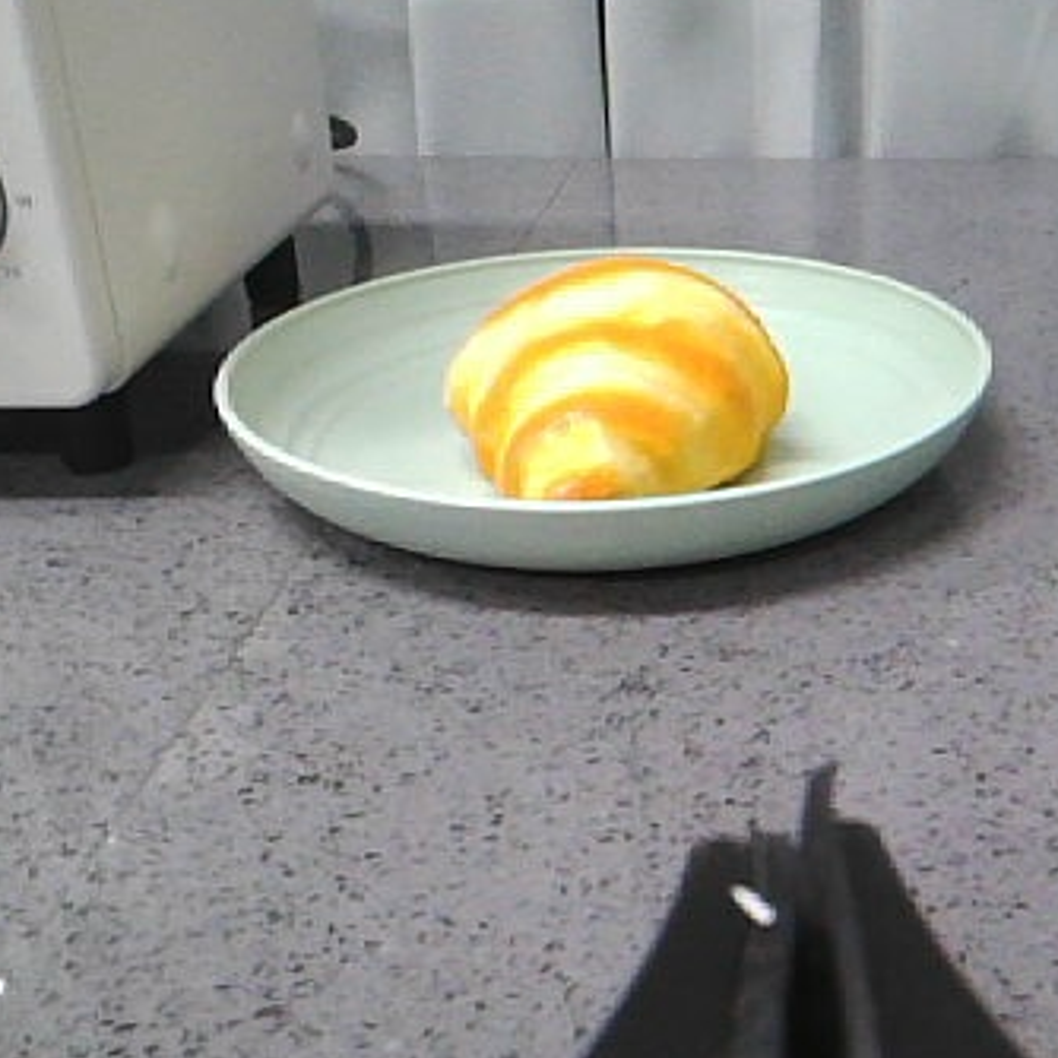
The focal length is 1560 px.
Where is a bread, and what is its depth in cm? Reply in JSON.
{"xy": [619, 381], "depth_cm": 34.9}
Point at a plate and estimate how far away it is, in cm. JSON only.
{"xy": [331, 397], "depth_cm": 42.0}
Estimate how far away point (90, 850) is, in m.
0.264
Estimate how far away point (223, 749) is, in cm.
29.1
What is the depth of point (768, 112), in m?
0.739
